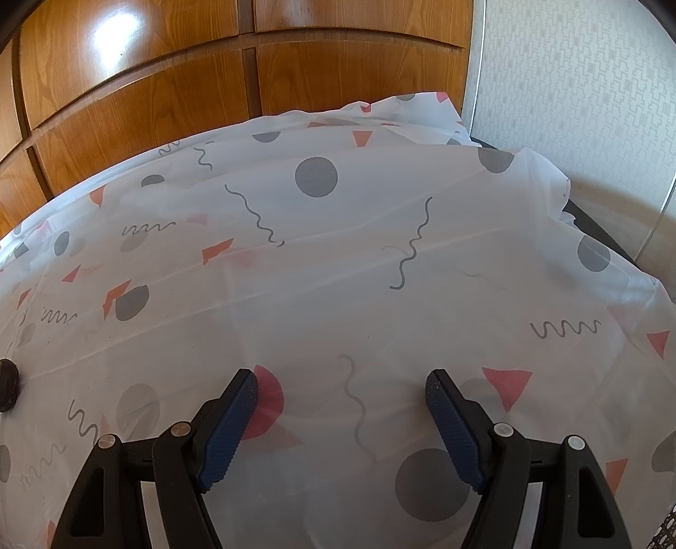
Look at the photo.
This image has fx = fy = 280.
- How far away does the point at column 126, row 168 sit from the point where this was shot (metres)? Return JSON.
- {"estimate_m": 0.294}
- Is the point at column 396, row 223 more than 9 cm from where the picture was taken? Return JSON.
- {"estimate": true}
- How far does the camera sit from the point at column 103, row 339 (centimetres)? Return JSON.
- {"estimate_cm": 12.7}
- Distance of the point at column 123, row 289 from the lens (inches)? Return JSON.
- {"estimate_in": 6.2}
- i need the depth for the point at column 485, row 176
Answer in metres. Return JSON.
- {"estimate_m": 0.175}
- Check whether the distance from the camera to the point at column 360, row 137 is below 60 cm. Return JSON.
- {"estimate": true}
